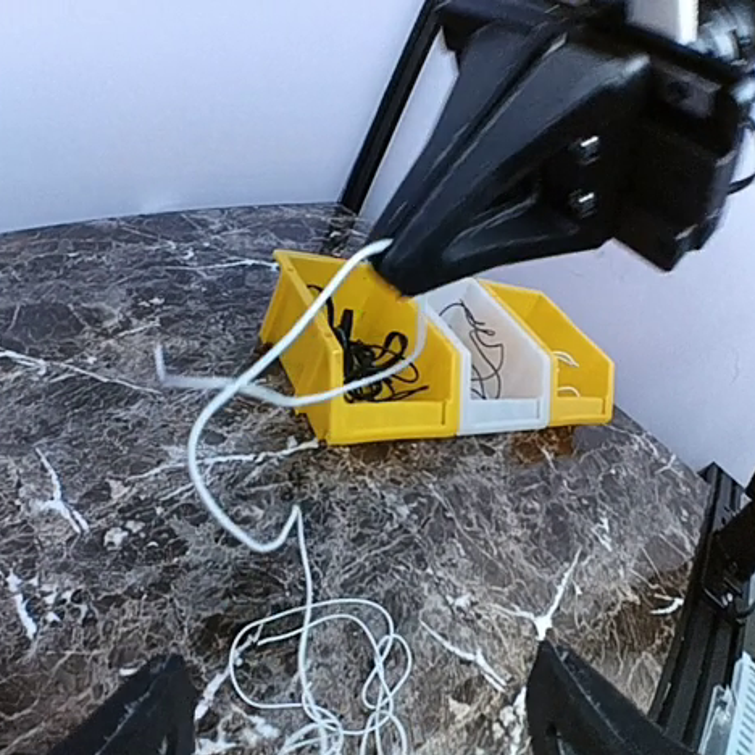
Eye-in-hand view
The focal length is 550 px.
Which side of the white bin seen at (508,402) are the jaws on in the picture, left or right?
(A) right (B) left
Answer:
B
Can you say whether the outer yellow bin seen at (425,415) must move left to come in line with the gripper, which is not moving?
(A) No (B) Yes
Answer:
B
